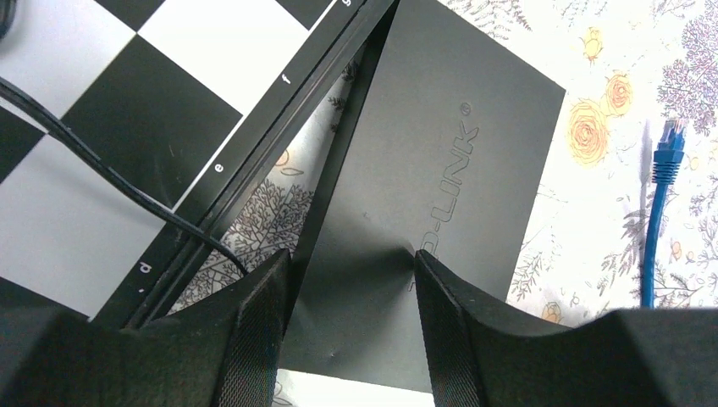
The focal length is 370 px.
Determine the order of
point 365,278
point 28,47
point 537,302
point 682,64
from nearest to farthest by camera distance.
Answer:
point 28,47 < point 365,278 < point 537,302 < point 682,64

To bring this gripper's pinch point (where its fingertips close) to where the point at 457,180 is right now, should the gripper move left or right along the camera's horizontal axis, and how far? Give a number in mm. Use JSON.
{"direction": "right", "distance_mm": 44}

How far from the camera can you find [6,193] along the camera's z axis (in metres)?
0.090

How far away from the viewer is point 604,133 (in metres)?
0.232

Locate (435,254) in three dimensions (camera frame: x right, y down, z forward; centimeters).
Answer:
(3.2, 2.0, 15.4)

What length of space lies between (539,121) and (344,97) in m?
0.095

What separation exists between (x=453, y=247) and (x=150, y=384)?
0.127 meters

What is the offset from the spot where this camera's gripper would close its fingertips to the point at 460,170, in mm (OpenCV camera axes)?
(45, -35, 9)

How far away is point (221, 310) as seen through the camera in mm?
83

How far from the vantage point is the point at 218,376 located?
0.069 meters

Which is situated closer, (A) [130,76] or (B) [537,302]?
(A) [130,76]

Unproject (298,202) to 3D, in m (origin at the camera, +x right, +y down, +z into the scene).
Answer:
(-0.027, -0.002, 0.158)

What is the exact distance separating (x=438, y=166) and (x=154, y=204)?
10.6 centimetres

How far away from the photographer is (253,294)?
9.4cm

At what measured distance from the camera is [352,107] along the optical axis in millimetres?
151

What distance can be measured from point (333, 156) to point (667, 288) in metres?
0.276

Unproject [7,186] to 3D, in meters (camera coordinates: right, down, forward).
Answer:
(-0.089, -0.005, 0.090)

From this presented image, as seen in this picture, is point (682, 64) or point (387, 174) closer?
point (387, 174)

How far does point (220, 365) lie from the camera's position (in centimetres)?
7.0

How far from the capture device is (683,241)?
10.68 inches

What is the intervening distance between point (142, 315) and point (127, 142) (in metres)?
0.049

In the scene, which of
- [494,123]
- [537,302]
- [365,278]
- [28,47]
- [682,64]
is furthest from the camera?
[682,64]

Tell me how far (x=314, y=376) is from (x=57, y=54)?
0.147m

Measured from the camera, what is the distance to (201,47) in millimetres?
106

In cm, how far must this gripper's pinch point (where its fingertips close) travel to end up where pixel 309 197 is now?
3.2

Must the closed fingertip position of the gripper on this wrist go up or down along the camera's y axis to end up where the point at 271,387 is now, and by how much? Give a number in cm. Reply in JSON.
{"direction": "down", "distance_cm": 3.6}

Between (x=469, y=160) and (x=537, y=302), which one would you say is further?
(x=537, y=302)
